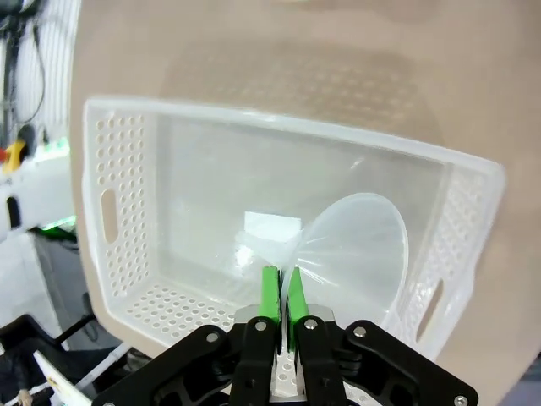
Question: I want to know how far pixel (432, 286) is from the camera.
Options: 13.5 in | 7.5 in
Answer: 7.5 in

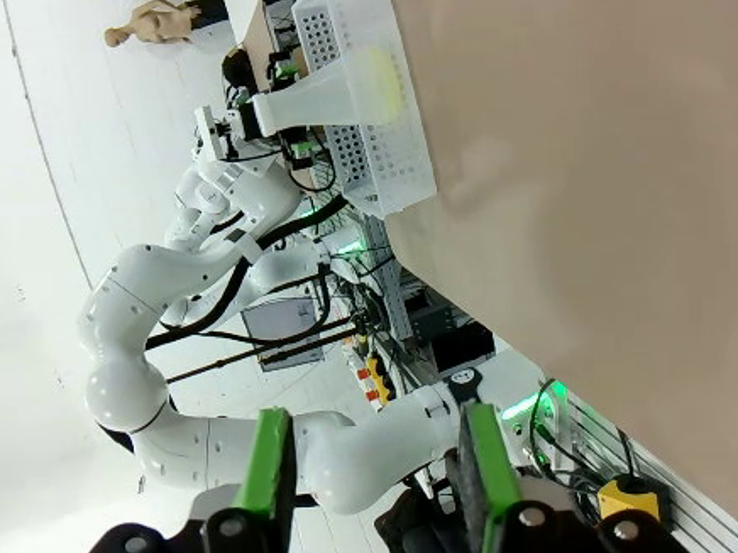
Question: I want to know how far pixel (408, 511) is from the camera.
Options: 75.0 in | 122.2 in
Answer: 122.2 in

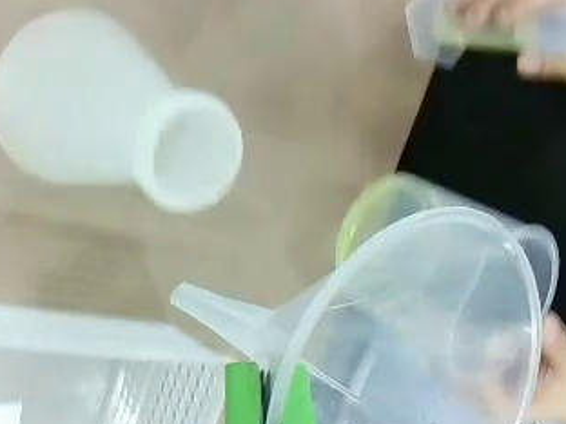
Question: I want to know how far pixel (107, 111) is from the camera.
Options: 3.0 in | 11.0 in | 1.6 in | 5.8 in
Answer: 11.0 in

